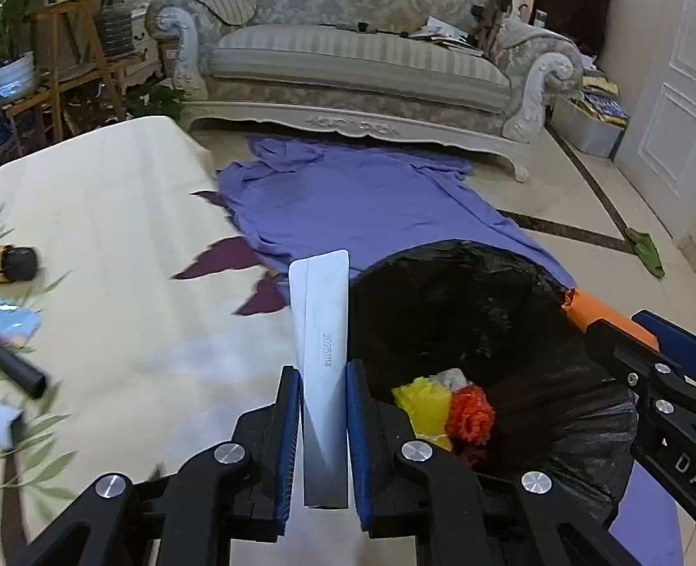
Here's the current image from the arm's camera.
Does the spot at [54, 458] appear closer to the camera than the big grey sofa at [353, 44] in this picture?
=> Yes
distance camera the bench at [138, 209]
Measure in centimetres. Roughly is fine. Digits only.
=> 23
How far back is the spot at [204, 106] relative to the spot at [87, 307], as seen by the camera (centimetres)? Roughly is fine. Digits only.
=> 132
What's the distance to the spot at [621, 465] from the camera position (centimetres)? Roughly is fine. Digits only.
=> 21
How far is the spot at [318, 453] from me, looking through this camera (centimetres)? Roughly is fine. Digits only.
=> 11
